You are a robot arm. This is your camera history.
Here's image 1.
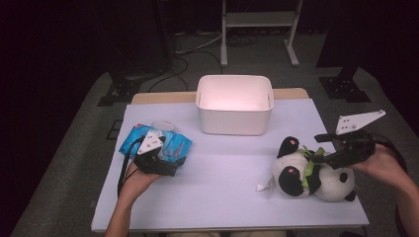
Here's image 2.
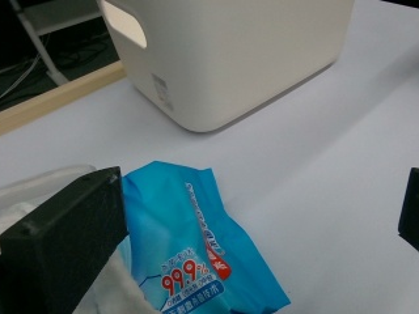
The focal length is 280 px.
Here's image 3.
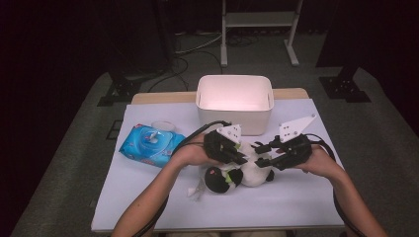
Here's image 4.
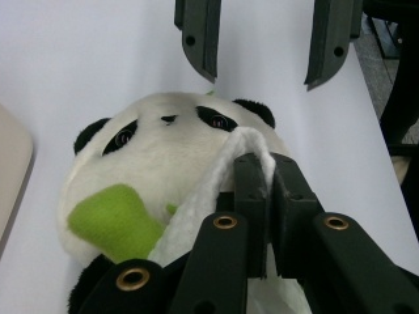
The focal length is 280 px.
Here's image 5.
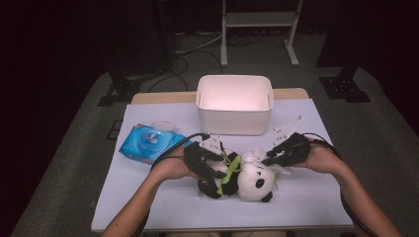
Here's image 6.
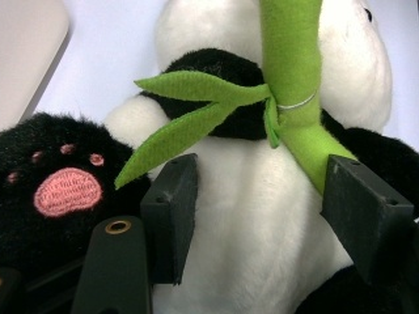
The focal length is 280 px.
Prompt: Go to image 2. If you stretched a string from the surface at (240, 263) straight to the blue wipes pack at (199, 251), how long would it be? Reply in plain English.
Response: approx 3.7 centimetres

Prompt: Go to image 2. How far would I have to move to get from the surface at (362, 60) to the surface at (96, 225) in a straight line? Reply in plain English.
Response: ~38.9 centimetres

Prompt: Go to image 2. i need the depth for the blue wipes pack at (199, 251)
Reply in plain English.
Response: 13.8 centimetres or so.

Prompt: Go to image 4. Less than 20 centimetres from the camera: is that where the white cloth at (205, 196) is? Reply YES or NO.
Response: YES.

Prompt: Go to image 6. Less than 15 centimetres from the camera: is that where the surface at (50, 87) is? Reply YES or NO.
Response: NO.

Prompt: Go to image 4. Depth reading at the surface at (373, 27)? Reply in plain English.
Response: I'd say 118.5 centimetres.

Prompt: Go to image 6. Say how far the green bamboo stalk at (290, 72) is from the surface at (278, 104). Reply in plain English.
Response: About 1.5 centimetres, straight-line.

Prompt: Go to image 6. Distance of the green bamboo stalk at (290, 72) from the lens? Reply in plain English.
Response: It's roughly 10.5 centimetres from the lens.

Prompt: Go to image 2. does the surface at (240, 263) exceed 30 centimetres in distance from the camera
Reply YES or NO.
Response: NO.

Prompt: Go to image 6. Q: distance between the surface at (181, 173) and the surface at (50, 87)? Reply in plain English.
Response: It's about 21.6 centimetres.

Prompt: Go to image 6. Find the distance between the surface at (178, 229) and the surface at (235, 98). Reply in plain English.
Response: Roughly 4.3 centimetres.

